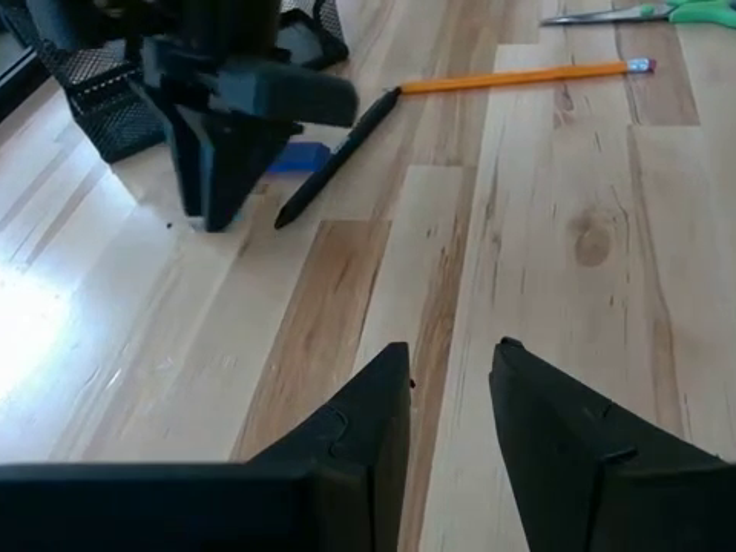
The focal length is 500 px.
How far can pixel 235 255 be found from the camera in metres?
0.290

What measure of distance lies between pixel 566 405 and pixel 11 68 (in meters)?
0.548

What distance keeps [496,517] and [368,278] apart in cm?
12.9

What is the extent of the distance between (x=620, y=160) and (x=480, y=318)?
0.442 ft

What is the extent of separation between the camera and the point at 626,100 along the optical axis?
0.307m

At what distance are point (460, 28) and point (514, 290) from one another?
26.6 centimetres

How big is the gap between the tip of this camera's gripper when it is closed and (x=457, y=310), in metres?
0.132

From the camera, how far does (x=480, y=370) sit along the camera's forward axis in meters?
0.216

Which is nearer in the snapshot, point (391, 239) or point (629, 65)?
point (391, 239)

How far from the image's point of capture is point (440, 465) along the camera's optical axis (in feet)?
0.640

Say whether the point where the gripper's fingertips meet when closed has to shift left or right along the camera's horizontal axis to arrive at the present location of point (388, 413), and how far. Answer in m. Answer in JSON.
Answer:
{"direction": "left", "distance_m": 0.017}

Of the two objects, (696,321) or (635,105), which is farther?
(635,105)

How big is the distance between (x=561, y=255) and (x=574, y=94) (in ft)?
0.459

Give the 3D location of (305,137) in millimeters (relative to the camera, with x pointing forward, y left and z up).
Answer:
(348, 42, 96)

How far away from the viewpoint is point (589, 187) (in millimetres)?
268

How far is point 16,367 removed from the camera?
27.1 cm

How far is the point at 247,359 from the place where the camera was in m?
0.245

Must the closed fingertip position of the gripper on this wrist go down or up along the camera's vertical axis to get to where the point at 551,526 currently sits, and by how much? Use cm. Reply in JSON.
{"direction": "down", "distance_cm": 1.8}

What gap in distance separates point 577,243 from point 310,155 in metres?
0.173

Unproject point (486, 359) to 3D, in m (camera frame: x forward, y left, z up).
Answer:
(0.218, -0.053, -0.037)

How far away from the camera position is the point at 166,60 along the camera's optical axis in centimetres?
24.5

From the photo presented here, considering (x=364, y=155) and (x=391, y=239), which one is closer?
(x=391, y=239)

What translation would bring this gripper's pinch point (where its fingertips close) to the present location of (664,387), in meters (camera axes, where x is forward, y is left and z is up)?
(0.085, -0.102, -0.026)

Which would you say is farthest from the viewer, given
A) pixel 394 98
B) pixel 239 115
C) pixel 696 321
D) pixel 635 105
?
pixel 394 98

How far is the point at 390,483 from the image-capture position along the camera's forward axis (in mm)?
74

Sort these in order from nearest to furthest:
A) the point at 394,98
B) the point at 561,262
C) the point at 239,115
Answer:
the point at 561,262
the point at 239,115
the point at 394,98

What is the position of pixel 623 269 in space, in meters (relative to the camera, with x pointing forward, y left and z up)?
(0.232, -0.125, 0.003)
